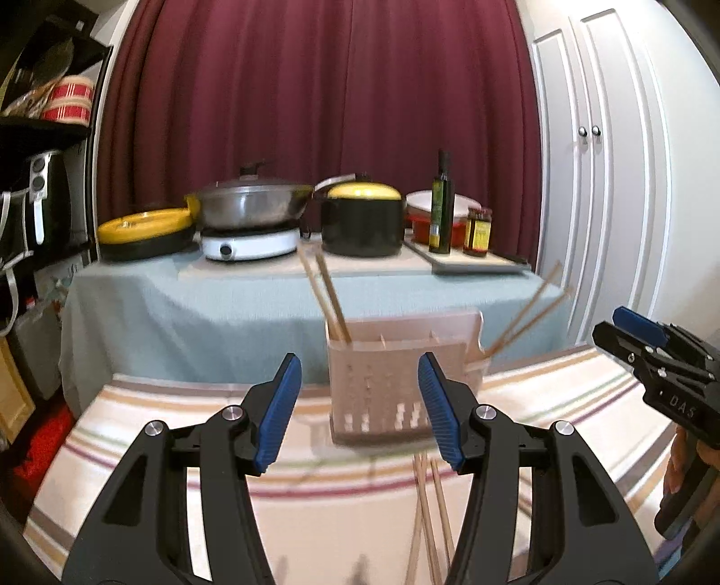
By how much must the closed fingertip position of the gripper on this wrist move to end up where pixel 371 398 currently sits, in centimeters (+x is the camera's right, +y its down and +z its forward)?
(1.2, 7.7, 14.5)

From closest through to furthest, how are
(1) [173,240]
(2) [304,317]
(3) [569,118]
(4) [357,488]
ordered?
(4) [357,488] → (2) [304,317] → (1) [173,240] → (3) [569,118]

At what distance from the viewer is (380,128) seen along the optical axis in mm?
888

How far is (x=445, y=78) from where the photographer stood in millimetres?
808

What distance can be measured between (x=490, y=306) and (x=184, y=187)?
1050 mm

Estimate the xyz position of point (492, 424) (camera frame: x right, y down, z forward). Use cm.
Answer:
(4.2, 4.2, 7.3)

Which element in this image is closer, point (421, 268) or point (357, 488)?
point (357, 488)

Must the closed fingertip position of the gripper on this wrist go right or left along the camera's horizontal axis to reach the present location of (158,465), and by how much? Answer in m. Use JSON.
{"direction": "left", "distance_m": 0.056}

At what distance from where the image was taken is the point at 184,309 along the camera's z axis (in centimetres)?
45.7

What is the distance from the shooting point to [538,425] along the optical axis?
303mm

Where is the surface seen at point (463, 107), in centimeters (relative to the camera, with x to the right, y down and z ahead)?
(40.2, -72.1, 85.9)

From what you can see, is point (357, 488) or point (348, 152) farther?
point (348, 152)

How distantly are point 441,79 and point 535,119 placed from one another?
40.3 centimetres

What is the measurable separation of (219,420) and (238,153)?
1.04 m

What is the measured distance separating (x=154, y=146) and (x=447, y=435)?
119.2 cm

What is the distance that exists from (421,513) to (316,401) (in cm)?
22.0

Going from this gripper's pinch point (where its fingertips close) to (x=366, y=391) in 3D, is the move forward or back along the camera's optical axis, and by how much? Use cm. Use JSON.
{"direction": "forward", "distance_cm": 14.3}

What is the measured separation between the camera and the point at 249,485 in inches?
8.99

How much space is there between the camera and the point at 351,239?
641 millimetres

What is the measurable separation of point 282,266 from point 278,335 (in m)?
0.17

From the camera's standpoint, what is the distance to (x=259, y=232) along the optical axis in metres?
0.56

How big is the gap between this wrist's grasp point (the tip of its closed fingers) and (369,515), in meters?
0.20

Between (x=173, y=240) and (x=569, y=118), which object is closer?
(x=173, y=240)

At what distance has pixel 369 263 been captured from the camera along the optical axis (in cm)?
64.1

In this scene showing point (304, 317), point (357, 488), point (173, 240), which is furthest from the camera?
point (173, 240)

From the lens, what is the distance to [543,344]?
0.60 m

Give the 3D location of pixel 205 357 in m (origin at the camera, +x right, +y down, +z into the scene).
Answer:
(-0.308, 0.132, 0.479)
